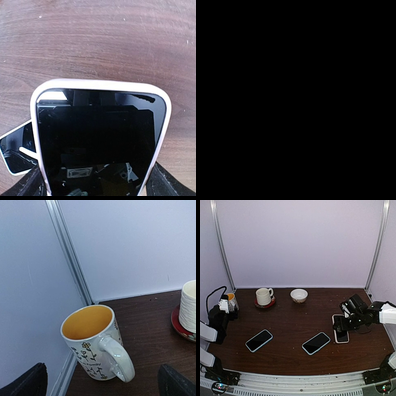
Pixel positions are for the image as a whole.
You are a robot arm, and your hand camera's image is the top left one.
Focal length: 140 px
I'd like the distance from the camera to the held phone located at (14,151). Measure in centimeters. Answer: About 19.6 centimeters.
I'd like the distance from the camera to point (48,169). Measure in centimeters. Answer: About 7.4 centimeters.
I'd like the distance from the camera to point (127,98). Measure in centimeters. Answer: About 6.8 centimeters.
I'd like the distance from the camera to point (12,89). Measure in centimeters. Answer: About 21.8 centimeters.
